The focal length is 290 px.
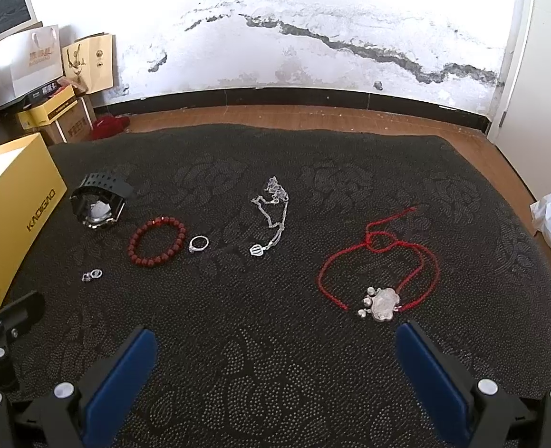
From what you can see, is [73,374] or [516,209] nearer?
[73,374]

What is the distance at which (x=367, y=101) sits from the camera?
57.16 inches

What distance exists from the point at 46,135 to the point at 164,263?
1.398 metres

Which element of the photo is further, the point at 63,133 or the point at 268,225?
the point at 63,133

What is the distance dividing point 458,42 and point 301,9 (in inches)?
33.35

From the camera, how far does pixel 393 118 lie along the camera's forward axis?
144.9cm

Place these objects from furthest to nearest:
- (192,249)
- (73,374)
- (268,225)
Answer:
(268,225) → (192,249) → (73,374)

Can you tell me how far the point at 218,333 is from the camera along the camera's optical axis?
22.0cm

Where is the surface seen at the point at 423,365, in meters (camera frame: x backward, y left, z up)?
(-0.079, -0.049, -0.046)

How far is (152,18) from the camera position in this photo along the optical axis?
45.92 inches

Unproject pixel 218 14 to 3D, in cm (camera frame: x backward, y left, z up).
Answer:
(-117.6, 28.3, 105.7)

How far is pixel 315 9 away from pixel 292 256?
139.7 centimetres

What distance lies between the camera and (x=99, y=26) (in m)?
1.147

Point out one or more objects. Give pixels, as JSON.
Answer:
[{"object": "watch", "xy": [100, 203]}, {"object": "red cord pendant", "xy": [381, 303]}]

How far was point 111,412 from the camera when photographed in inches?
2.52

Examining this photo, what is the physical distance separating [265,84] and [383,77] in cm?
63.4

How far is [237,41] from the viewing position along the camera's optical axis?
4.212 ft

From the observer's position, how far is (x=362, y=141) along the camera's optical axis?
42.3cm
